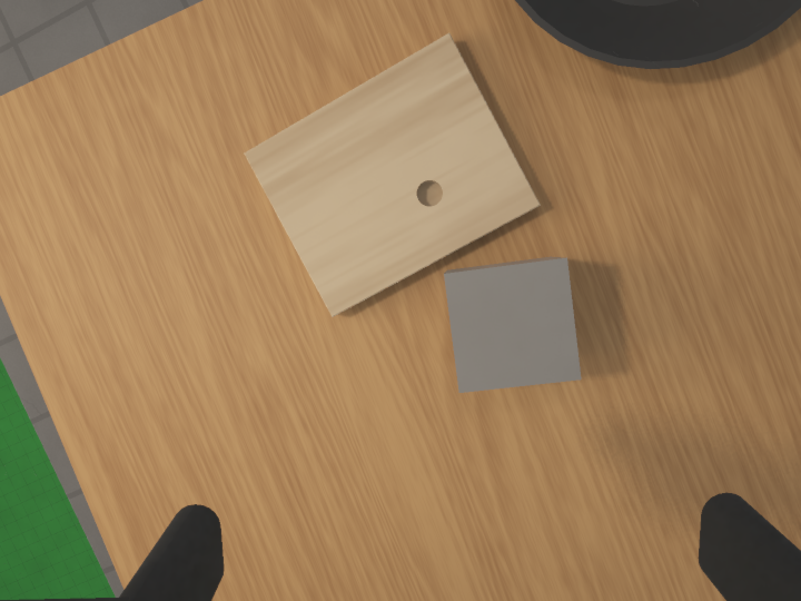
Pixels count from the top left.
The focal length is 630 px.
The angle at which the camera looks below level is 83°.
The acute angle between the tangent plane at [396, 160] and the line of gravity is 90°.
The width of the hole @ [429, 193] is 1.1 centimeters.
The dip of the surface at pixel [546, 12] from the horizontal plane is 39°.
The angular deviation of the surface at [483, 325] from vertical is 90°.
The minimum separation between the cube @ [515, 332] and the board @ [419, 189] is 0.6 centimeters.
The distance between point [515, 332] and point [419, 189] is 8.2 centimeters.
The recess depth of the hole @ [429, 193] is 0.7 centimeters.
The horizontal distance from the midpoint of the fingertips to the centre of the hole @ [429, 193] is 8.1 centimeters.
